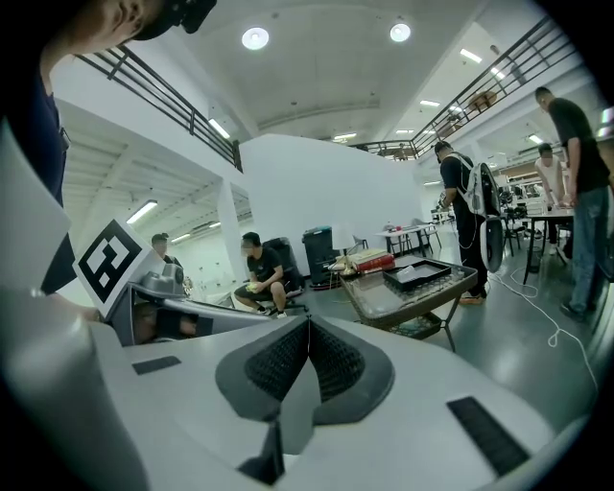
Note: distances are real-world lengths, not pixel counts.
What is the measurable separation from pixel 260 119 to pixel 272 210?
430.1 centimetres

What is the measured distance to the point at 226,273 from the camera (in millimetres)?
5115

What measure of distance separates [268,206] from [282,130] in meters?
4.311

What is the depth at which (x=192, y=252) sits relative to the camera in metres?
5.108

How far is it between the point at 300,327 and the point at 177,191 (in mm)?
3752

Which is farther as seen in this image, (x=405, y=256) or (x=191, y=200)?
(x=191, y=200)

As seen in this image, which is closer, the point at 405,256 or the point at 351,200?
the point at 405,256

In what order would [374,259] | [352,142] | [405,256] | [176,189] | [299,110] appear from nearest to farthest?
[374,259] < [405,256] < [176,189] < [299,110] < [352,142]

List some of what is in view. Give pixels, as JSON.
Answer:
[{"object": "tray", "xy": [417, 273]}]

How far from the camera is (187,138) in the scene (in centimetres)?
142.9

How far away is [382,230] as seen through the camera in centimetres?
304.4

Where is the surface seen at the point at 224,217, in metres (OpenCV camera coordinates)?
(-1.398, -0.474, 2.256)

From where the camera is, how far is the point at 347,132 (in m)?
5.461

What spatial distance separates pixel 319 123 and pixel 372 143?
2.420 m

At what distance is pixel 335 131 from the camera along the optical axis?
552.2 centimetres

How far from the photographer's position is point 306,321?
0.097 meters

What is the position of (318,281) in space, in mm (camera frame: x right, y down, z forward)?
(201, 632, 2471)

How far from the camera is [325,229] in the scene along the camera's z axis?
2.306m
